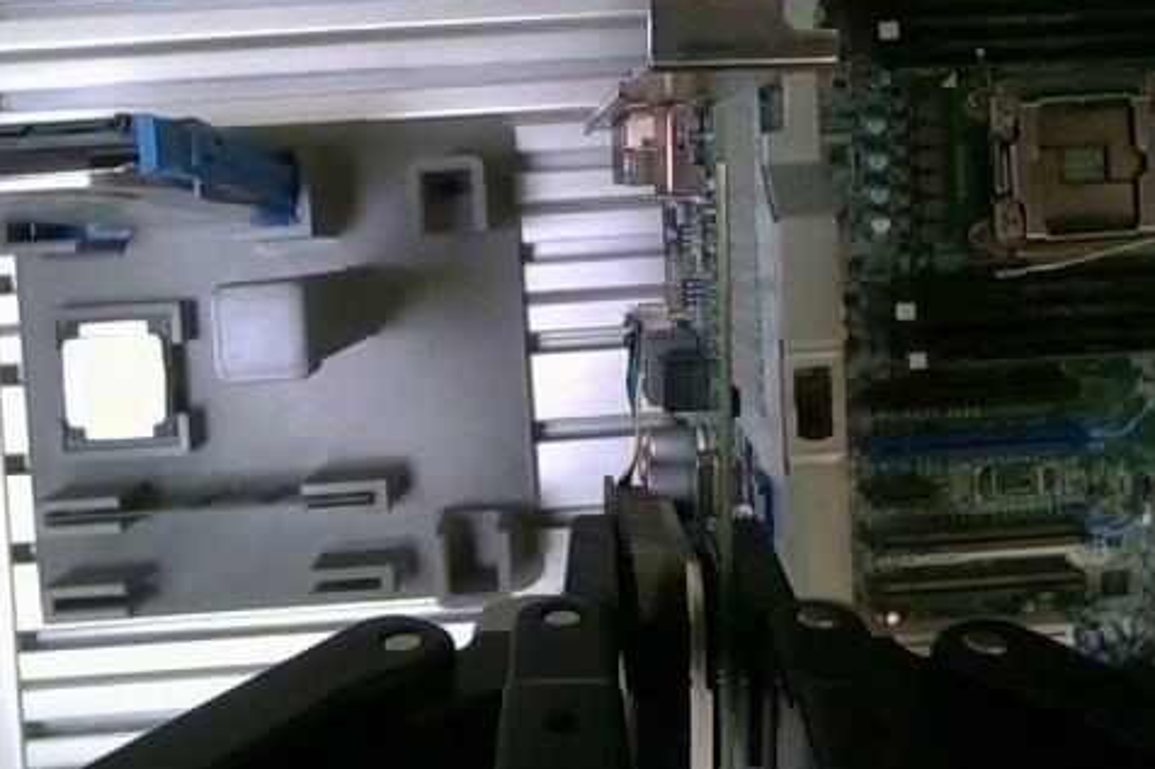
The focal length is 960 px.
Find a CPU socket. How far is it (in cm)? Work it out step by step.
Location: (1088, 158)
Opposite edges: (1078, 89), (1086, 252)
Apparent size = sqrt((1086 - 1078)**2 + (252 - 89)**2) = 163 px
Actual size ~ 6.9 cm
Distance from the camera = focal length * actual size / apparent size = 960 * 6.9 / 163 = 40.6 cm
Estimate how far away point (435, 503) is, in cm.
42.0
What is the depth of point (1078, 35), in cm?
40.4
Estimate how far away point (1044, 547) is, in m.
0.41
